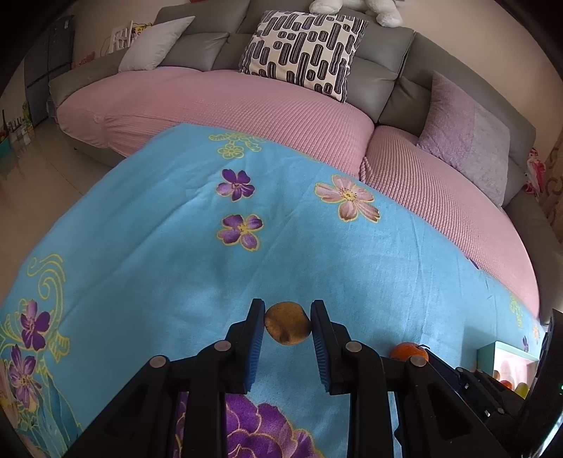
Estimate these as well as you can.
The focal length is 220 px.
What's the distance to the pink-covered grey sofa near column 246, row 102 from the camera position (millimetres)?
~388 millimetres
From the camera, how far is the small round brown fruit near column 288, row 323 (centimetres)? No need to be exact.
~11 centimetres
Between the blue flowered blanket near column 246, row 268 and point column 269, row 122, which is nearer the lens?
the blue flowered blanket near column 246, row 268
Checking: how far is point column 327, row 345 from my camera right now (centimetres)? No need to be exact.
~8 centimetres
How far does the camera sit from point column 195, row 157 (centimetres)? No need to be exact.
~23 centimetres
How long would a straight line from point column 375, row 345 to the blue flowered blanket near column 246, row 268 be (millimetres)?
~129 millimetres
